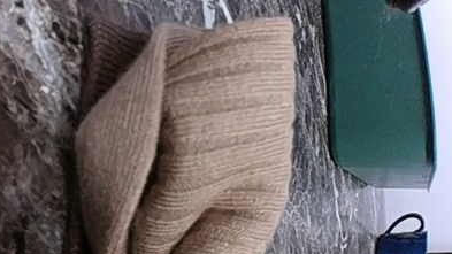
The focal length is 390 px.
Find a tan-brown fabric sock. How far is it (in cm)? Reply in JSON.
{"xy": [183, 146], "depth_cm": 7.7}
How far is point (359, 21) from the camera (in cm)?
29.2
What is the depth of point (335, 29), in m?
0.306
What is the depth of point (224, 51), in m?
0.083
